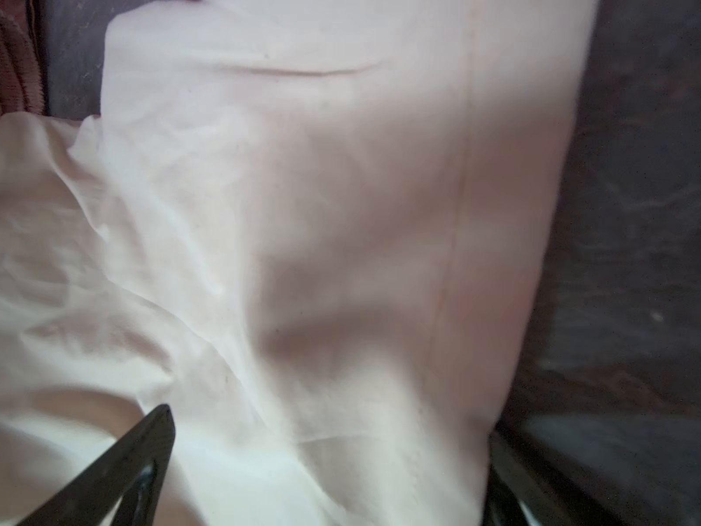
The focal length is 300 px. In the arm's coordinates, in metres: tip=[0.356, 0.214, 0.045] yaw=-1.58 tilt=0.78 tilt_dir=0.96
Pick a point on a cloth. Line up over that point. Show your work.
Cloth: pixel (293, 158)
Spot straight below the gripper: (360, 384)
Error right in the picture ≈ -0.013 m
Error up in the picture ≈ 0.082 m
Picture right, in the arm's axes = (cos(yaw), sin(yaw)) = (cos(-1.58), sin(-1.58)) = (-0.009, -1.000)
Picture up, in the arm's axes = (-sin(yaw), cos(yaw)) = (1.000, -0.009)
Move = error right * picture right + error up * picture up = -0.013 * (-0.009, -1.000) + 0.082 * (1.000, -0.009) = (0.082, 0.012) m
Target = tip + move = (0.356, 0.214) + (0.082, 0.012) = (0.438, 0.226) m
Length of the move = sqrt(0.082^2 + 0.012^2) = 0.083 m
Lined up to begin with (within 0.02 m)? 0.083 >= 0.02, so no
